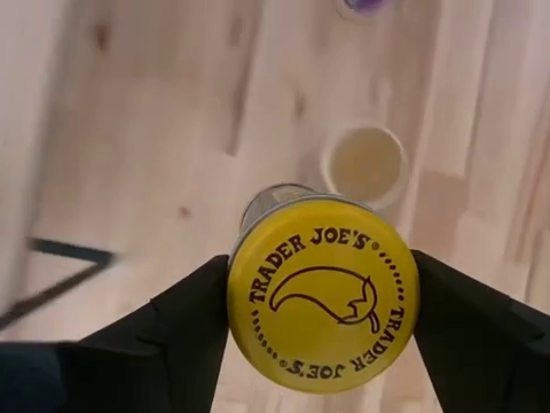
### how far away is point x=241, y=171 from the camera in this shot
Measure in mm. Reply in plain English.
Its depth is about 348 mm.

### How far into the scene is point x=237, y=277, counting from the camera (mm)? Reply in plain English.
Estimated at 85 mm.

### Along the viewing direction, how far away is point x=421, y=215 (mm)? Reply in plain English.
The depth is 361 mm.

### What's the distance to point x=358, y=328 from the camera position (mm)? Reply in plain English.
Somewhere near 86 mm.

